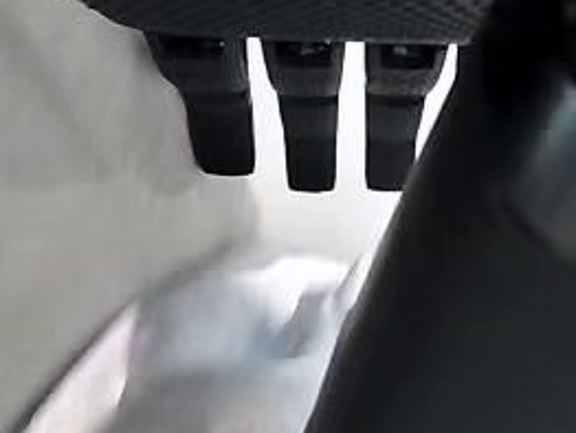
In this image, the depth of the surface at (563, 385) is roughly 6.4cm.
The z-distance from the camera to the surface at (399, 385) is 7.1cm.
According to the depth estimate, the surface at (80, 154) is 14.4cm from the camera.
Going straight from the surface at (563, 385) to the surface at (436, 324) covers 1.4cm.
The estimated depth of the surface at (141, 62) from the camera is 16.1cm.
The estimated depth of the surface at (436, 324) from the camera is 6.5cm.
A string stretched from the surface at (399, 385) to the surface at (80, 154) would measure 9.6cm.
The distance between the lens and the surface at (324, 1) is 6.6cm.
